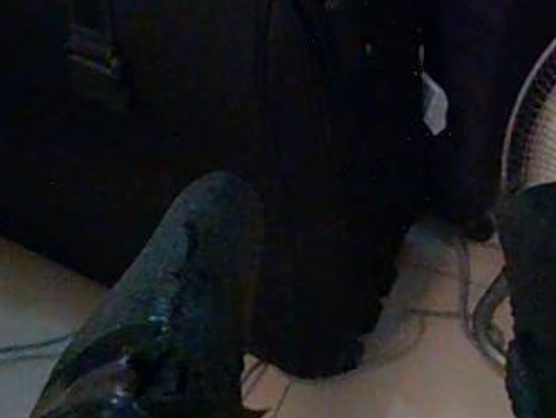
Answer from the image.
What depth would a depth sensor at the camera report for the spot at pixel <144, 109>, in cm?
56.9 cm

Estimate the true distance between the spot at pixel <379, 17> and the spot at pixel <40, 39>. Report lengths in cm.
28.7 cm

Is the spot at pixel <296, 126> less than 100 cm from the camera?
yes

What's the distance from my viewpoint to the spot at pixel <89, 370>, in cm?
6.6 cm

Camera distance of the spot at pixel <40, 39>, in cm?
58.0 cm

does the spot at pixel <376, 69> sit further than 100 cm away from the lens
no

Work out how far the spot at pixel <379, 17> is from the camera's viewpoint. Report lengths in cm.
55.2 cm

depth of the spot at pixel <313, 392>
Report lengths in cm.
82.9 cm

